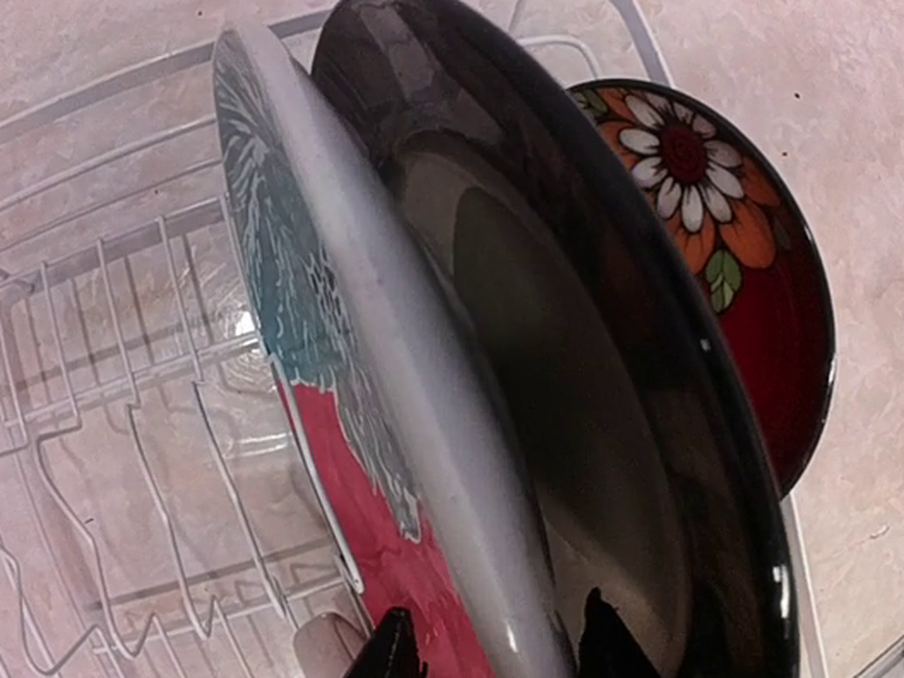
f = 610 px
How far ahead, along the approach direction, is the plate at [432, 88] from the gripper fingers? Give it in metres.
0.023
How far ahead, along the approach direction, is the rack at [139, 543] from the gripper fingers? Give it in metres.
0.109
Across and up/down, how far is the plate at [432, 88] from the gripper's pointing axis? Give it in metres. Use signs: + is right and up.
[-0.009, 0.082]
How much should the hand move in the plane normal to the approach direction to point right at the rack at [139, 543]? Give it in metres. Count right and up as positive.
[-0.165, -0.108]
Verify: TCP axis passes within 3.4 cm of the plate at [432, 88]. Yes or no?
No.
